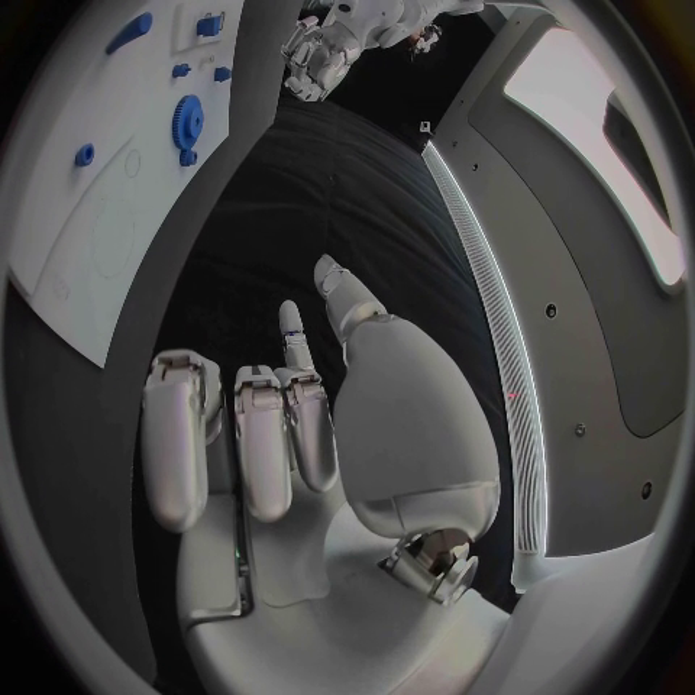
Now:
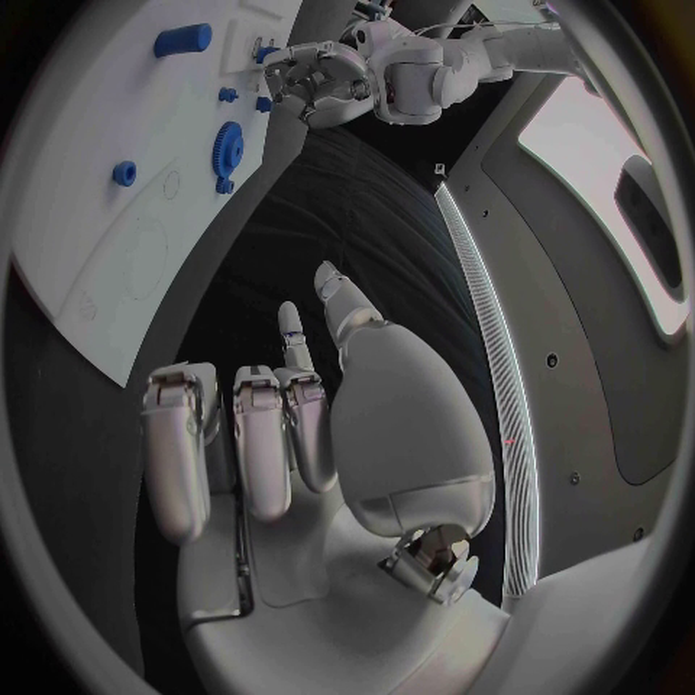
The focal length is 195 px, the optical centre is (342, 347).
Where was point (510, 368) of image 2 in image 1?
[508, 320]
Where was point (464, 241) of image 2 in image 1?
[454, 197]
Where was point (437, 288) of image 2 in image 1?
[429, 245]
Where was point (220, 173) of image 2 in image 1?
[182, 145]
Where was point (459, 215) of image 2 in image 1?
[448, 171]
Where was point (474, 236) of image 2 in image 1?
[464, 191]
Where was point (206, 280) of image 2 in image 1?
[181, 257]
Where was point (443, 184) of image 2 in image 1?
[430, 142]
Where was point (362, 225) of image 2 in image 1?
[346, 188]
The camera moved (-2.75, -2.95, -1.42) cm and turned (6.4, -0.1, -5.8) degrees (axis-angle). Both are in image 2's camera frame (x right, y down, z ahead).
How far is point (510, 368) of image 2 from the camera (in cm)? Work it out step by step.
In image 1: (508, 320)
Lens distortion: too large to triangulate
Depth by eye ≈ 105.6 cm
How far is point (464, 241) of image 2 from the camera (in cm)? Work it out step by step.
In image 1: (454, 197)
Lens distortion: too large to triangulate
Depth by eye ≈ 176.5 cm
